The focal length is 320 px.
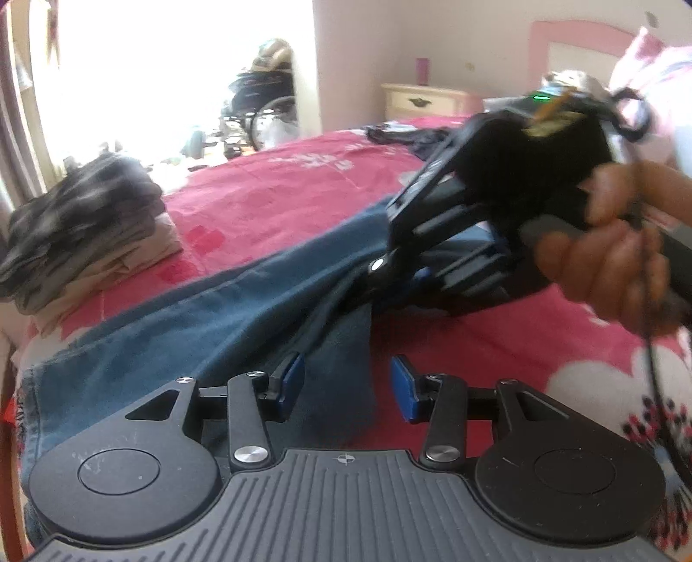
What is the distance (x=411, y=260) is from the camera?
180mm

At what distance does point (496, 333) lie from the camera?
9.32 inches

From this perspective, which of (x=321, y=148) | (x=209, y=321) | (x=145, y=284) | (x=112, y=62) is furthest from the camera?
(x=112, y=62)

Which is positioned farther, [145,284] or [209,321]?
[145,284]

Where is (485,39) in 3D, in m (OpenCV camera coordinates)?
(0.777, -1.387, 1.301)

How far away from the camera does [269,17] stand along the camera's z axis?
158.2 cm

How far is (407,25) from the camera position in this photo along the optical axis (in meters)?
1.43

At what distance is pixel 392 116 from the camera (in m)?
1.68

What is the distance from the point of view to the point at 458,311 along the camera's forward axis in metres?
0.20

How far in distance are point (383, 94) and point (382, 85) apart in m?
0.07

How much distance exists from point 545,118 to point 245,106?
7.059ft

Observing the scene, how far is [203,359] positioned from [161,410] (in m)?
0.13

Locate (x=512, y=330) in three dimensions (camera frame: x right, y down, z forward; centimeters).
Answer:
(13.4, 3.6, 23.7)

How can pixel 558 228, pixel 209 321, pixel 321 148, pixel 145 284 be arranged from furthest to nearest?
pixel 321 148, pixel 145 284, pixel 209 321, pixel 558 228

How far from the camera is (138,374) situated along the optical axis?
18.5 centimetres

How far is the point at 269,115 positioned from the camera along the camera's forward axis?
186.3 cm

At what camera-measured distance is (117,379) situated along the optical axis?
0.18 meters

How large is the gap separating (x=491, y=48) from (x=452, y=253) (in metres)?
1.83

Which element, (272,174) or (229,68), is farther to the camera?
(229,68)

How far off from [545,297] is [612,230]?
0.17m

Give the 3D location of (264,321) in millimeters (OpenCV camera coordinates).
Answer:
(-49, 21, 184)

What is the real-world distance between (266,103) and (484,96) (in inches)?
52.82

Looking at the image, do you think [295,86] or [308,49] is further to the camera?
[295,86]
